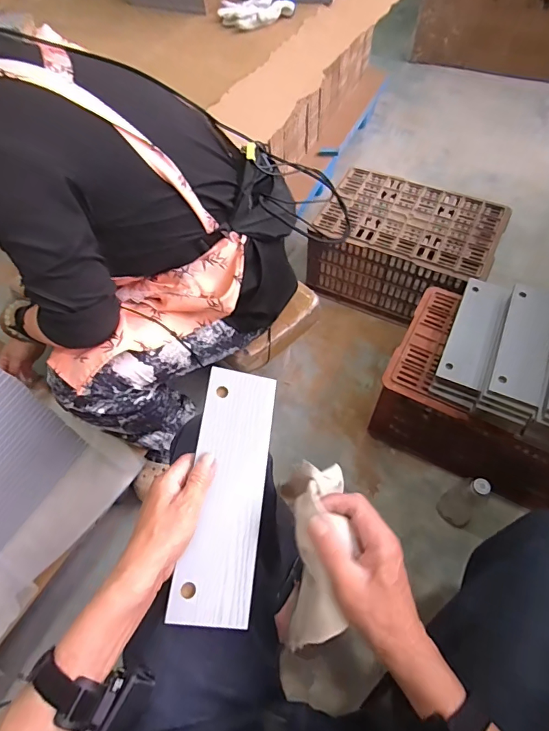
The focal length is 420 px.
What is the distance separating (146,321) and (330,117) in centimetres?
114.0

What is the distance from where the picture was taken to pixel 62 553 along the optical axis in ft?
2.494

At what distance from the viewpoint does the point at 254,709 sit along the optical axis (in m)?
0.427

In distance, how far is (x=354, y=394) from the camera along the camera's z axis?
1088mm

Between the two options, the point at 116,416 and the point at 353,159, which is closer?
the point at 116,416

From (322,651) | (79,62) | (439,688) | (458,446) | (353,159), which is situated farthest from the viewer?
(353,159)

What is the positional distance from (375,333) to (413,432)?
0.286 meters

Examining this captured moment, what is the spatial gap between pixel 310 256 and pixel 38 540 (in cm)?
91.3

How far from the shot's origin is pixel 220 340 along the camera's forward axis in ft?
2.443

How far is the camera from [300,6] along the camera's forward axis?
3.485 ft

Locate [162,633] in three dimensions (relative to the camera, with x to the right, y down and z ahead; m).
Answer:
(-0.117, 0.280, 0.436)

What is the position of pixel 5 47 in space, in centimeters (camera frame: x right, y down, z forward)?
(-33.5, -39.7, 52.2)

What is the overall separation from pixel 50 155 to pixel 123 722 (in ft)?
1.974

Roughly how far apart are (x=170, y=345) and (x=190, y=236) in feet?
0.570

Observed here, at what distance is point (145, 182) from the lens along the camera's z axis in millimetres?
567

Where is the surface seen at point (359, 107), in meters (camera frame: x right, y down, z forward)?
(0.301, -0.919, 1.486)

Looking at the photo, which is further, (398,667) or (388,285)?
(388,285)

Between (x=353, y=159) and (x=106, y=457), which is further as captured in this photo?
(x=353, y=159)

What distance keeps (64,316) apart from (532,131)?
1.797m

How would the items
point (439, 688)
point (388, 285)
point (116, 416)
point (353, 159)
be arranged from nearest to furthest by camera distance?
point (439, 688)
point (116, 416)
point (388, 285)
point (353, 159)

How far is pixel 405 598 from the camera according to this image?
14.66 inches

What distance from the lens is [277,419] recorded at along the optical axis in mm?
1053

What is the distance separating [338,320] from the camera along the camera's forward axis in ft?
3.953
